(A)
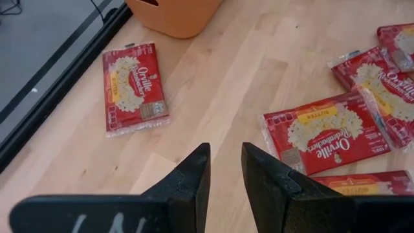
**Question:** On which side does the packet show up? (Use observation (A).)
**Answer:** Right.

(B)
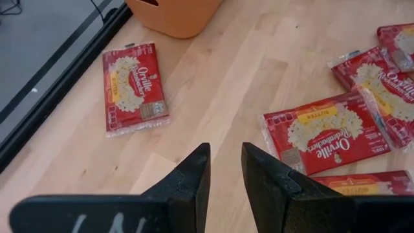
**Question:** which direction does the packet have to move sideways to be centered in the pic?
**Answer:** Left.

